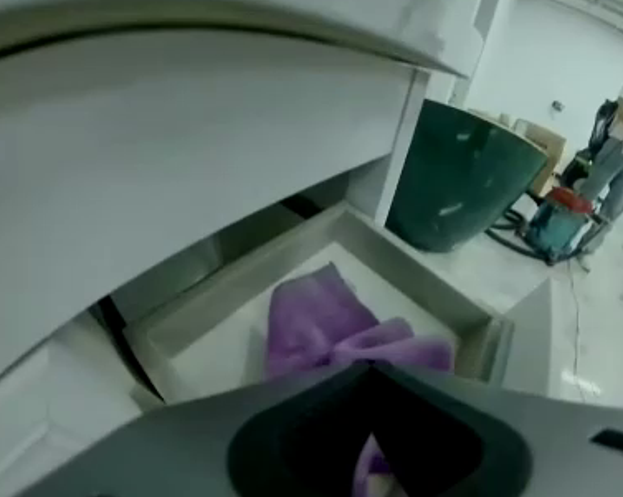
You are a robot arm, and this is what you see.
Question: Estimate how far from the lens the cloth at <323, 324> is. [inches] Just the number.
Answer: 9.0

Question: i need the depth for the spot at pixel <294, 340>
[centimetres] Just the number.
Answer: 21.1

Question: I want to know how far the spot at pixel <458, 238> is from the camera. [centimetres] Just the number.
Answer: 90.9

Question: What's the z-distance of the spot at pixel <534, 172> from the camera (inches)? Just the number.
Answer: 22.3

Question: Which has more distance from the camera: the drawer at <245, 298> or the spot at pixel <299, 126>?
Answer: drawer at <245, 298>

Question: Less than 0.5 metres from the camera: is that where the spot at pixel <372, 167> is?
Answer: Yes

